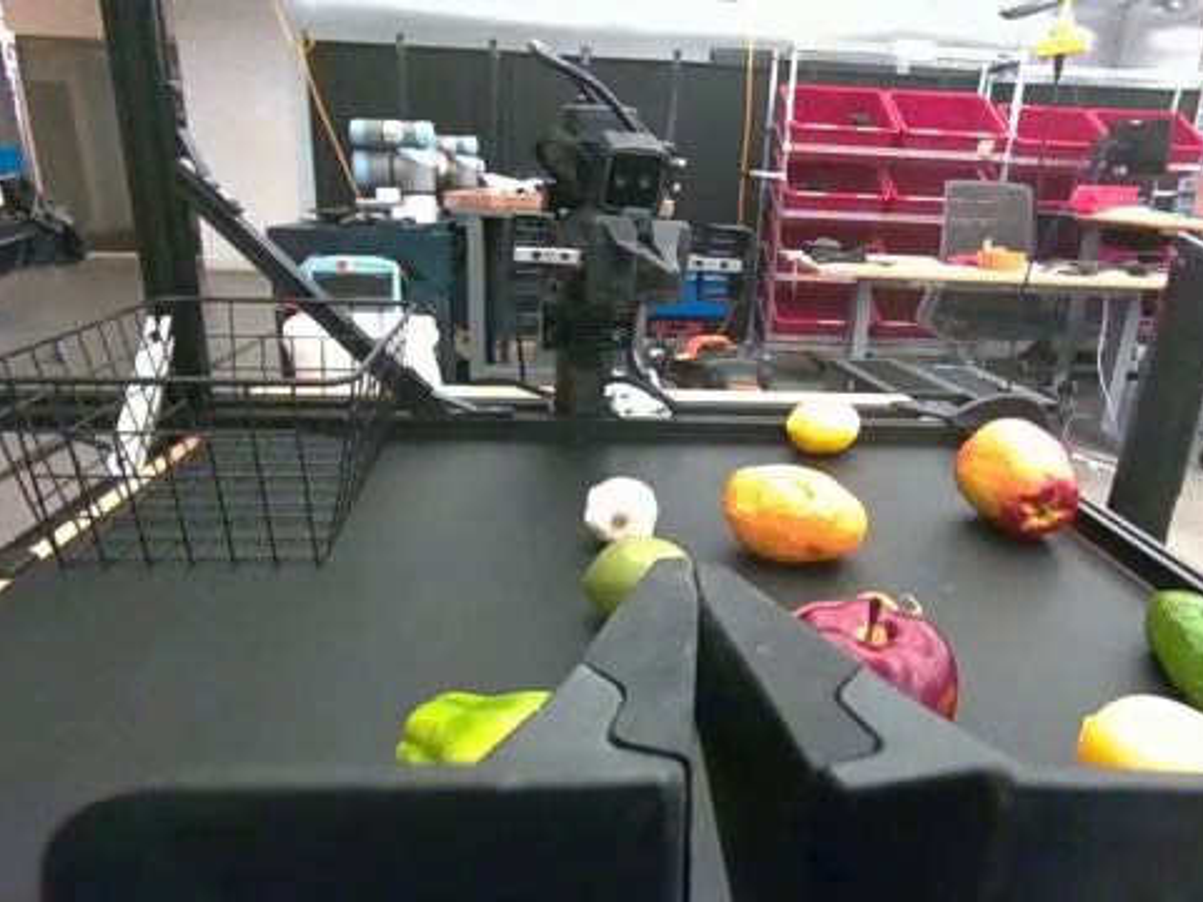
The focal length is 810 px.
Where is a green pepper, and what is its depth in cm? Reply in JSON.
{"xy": [462, 722], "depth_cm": 29.3}
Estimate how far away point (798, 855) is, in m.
0.06
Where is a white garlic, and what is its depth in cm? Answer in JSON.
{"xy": [620, 509], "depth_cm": 52.9}
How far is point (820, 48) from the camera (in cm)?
431.3
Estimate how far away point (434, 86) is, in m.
4.30
